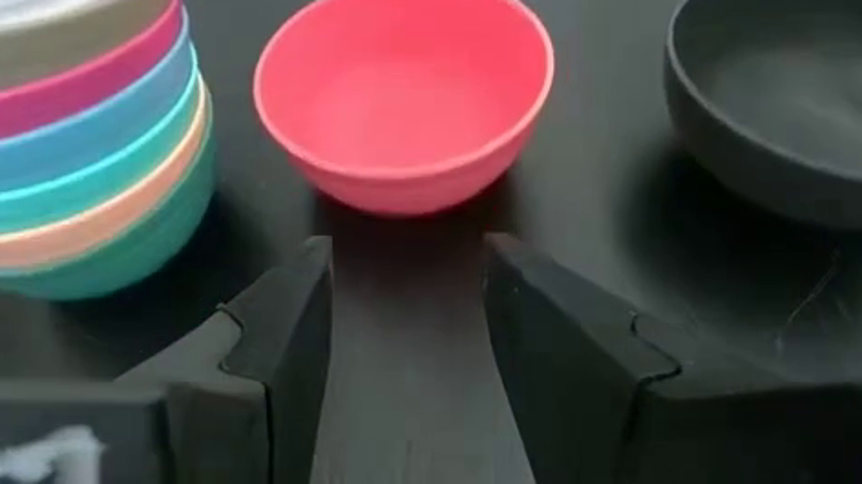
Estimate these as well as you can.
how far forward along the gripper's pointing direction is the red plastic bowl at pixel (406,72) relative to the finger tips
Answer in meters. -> The red plastic bowl at pixel (406,72) is 0.259 m ahead.
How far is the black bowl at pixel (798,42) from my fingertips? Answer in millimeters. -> Around 314 mm to the black bowl at pixel (798,42).
